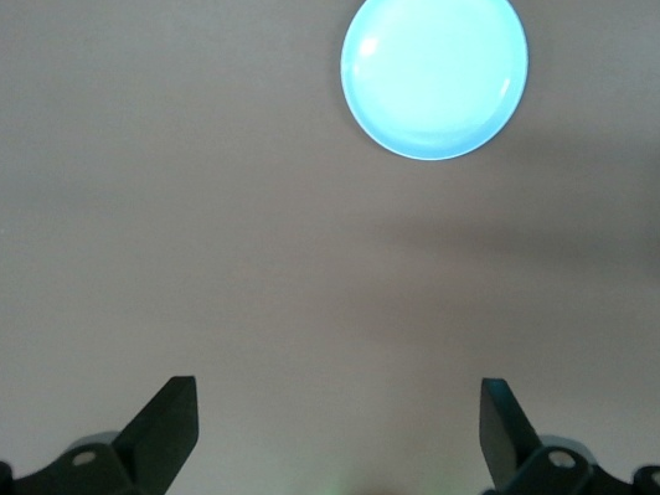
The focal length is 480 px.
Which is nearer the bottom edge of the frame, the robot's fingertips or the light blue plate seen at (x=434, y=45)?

the robot's fingertips

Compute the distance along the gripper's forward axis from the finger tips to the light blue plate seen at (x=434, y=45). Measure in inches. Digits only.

13.6

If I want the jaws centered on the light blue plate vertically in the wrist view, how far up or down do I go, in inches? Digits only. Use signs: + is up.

+8.5

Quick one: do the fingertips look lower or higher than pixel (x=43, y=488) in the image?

higher

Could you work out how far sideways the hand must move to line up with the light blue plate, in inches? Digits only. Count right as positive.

+3.0

